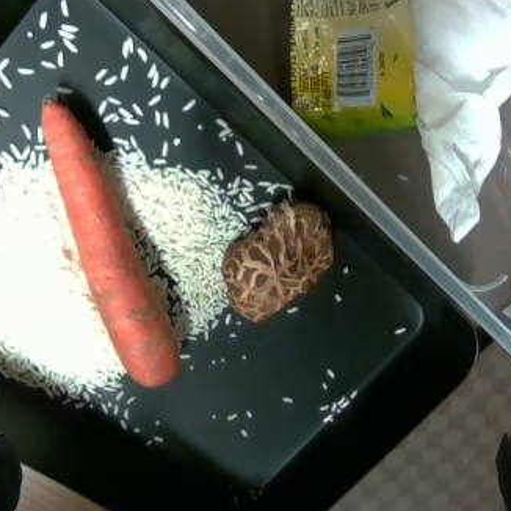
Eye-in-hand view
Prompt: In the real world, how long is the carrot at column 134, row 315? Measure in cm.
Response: Roughly 13.1 centimetres.

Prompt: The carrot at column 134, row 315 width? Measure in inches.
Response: 0.9 inches wide.

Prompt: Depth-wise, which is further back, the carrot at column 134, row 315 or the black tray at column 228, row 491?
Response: Looks like the black tray.

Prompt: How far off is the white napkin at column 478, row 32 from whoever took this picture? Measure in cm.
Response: The camera is 21.7 centimetres from the white napkin at column 478, row 32.

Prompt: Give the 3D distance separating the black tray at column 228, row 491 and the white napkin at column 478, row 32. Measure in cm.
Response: Close to 27.7 centimetres.

